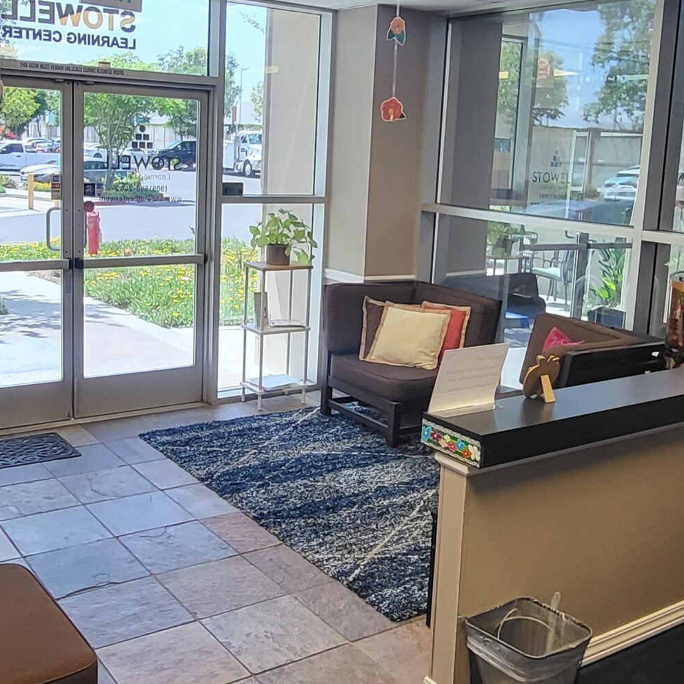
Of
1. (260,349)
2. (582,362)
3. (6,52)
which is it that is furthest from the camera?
(260,349)

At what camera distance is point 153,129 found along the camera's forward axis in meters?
5.55

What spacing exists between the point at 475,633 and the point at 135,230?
145 inches

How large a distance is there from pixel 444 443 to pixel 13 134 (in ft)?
11.5

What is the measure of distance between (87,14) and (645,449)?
12.8ft

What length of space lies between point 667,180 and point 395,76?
6.33 ft

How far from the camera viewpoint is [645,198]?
16.0ft

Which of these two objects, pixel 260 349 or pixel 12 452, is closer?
pixel 12 452

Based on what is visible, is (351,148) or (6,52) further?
(351,148)

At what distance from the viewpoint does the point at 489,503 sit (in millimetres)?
2787

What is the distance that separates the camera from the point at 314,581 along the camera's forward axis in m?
3.73

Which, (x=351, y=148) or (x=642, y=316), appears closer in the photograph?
(x=642, y=316)

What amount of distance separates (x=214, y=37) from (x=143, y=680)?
4.00 metres

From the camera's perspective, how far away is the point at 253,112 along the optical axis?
19.5ft

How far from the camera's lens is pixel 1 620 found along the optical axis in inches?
94.3

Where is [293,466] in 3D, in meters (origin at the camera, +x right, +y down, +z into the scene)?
(-0.26, 0.66, 4.95)

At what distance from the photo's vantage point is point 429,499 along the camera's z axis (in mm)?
4537

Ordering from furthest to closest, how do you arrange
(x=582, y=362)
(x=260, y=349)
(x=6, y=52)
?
(x=260, y=349)
(x=6, y=52)
(x=582, y=362)

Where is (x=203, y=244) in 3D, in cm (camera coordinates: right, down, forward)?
(-91, -64, 592)

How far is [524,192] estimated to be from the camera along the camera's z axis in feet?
18.4

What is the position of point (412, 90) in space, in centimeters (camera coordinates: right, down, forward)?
(47, -169, 602)

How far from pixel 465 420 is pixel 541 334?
229 cm

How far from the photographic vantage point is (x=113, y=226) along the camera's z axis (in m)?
5.52
